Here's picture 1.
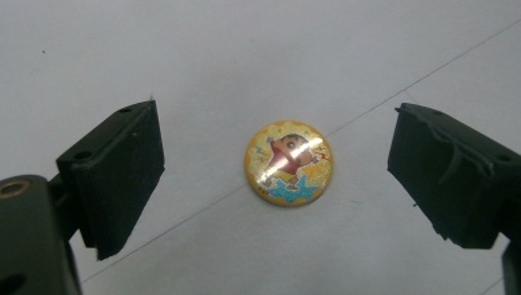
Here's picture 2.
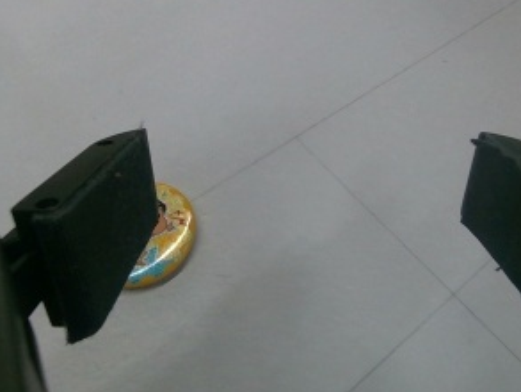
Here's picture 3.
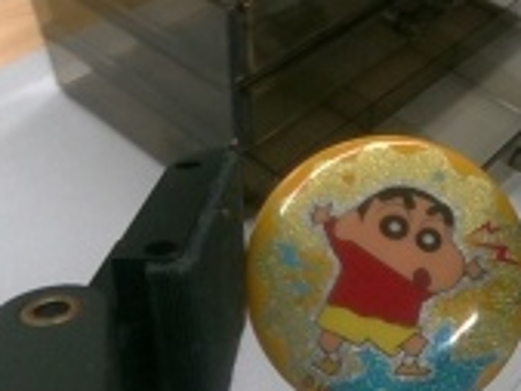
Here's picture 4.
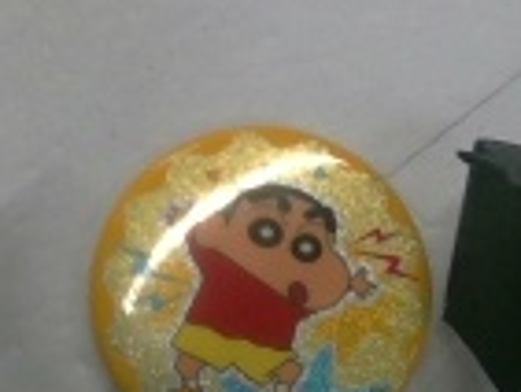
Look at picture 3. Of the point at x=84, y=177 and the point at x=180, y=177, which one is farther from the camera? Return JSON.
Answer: {"result": "point at x=84, y=177"}
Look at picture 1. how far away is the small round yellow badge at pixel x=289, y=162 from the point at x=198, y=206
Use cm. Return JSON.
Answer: {"result_cm": 4.9}
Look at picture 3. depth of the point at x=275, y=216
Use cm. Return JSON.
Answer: {"result_cm": 9.9}
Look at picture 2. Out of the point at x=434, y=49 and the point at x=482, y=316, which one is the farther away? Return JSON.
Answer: {"result": "point at x=434, y=49"}
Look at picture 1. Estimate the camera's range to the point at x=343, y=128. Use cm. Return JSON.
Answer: {"result_cm": 15.3}
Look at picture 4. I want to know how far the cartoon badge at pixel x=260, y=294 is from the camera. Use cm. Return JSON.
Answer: {"result_cm": 10.1}
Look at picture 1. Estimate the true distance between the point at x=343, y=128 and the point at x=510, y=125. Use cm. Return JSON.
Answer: {"result_cm": 8.5}
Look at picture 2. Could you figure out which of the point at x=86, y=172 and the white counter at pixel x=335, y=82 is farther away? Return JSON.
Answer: {"result": "white counter at pixel x=335, y=82"}
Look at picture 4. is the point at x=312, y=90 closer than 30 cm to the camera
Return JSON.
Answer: {"result": true}
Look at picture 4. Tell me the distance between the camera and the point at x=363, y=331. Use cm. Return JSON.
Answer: {"result_cm": 10.1}
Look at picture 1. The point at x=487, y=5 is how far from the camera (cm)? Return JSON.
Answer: {"result_cm": 18.1}
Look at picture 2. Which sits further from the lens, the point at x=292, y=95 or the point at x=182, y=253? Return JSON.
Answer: {"result": "point at x=292, y=95"}
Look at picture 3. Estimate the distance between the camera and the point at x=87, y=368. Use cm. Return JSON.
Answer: {"result_cm": 6.9}
